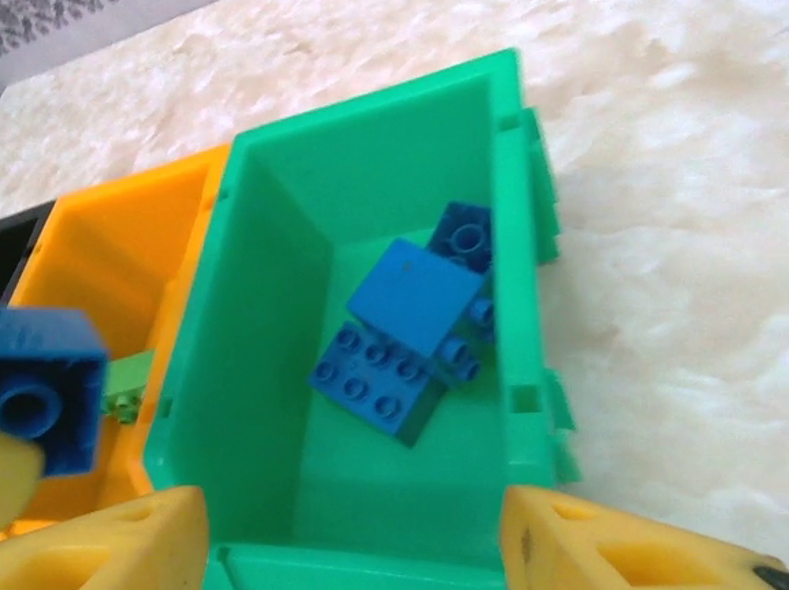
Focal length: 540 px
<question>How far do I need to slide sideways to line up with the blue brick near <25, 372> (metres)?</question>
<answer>left: 0.073</answer>
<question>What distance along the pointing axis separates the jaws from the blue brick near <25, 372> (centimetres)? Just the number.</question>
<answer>3.3</answer>
